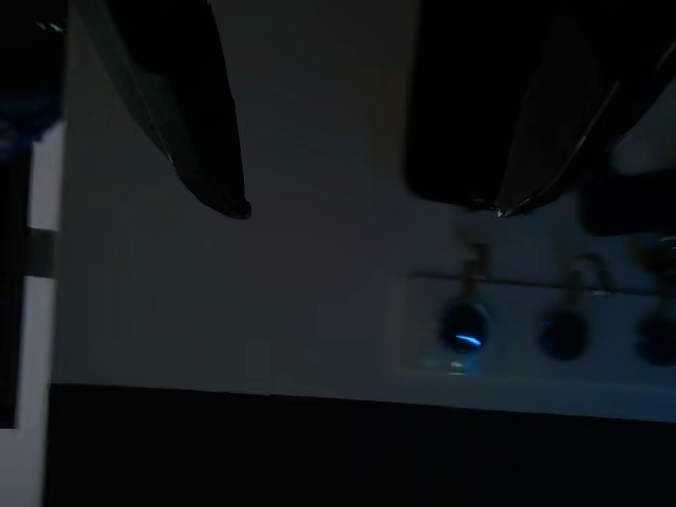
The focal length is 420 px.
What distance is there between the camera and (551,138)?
0.083 metres

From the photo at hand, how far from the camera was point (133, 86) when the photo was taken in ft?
0.223

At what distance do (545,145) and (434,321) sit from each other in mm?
116

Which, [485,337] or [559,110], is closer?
[559,110]

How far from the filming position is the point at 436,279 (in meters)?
0.189

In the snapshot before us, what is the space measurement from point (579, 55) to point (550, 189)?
1.05 inches

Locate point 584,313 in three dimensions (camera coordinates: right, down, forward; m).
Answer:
(0.112, 0.024, 0.190)

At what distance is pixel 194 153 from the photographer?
3.06 inches

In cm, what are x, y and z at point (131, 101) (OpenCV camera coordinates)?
(-3.5, -2.7, 7.0)

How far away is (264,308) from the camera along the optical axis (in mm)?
187

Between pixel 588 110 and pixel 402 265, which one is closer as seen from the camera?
pixel 588 110

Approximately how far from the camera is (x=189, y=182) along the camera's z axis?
3.45 inches

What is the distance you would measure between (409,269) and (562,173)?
0.108m

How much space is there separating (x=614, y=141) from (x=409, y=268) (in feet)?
0.390

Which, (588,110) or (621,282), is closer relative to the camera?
(588,110)

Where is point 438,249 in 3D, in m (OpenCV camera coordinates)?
(0.044, -0.005, 0.188)

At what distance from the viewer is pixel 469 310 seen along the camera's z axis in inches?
7.46

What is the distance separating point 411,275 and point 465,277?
2.4cm

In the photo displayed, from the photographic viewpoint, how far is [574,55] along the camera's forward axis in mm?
73

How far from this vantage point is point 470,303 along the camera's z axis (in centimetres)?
18.9

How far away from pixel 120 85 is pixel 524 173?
0.084 metres
